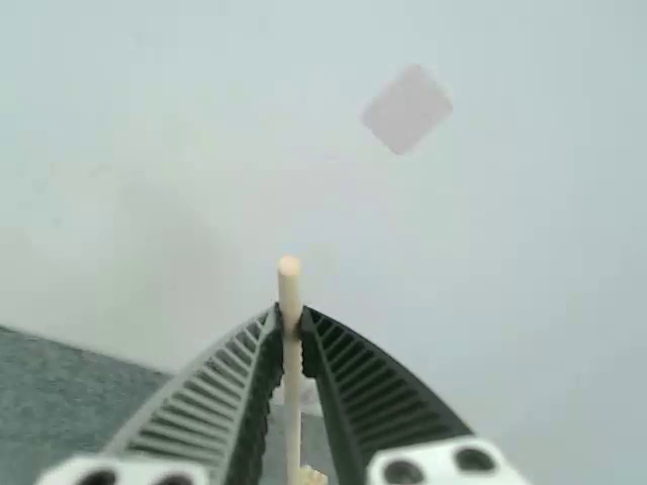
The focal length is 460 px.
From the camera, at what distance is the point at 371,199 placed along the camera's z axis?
42.5 cm

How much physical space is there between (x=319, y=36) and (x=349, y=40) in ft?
0.073

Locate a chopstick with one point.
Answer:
[288,275]

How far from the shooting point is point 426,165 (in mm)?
411

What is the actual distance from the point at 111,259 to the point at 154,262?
0.036m

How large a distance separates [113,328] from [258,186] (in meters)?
0.213

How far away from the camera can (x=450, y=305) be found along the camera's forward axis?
1.747ft

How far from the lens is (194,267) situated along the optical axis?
0.433 meters

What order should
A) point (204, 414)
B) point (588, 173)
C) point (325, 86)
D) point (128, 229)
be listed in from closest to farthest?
point (204, 414), point (325, 86), point (128, 229), point (588, 173)

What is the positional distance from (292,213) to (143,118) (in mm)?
146

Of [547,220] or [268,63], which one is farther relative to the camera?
[547,220]

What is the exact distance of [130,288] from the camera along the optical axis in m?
0.433

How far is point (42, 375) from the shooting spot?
15.96 inches

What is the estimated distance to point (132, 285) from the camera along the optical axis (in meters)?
0.431

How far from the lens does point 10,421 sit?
14.22 inches

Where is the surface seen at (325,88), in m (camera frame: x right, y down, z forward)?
(0.003, -0.120, 0.354)

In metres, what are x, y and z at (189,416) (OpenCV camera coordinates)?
(-0.025, 0.033, 0.088)

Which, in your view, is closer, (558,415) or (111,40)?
(111,40)
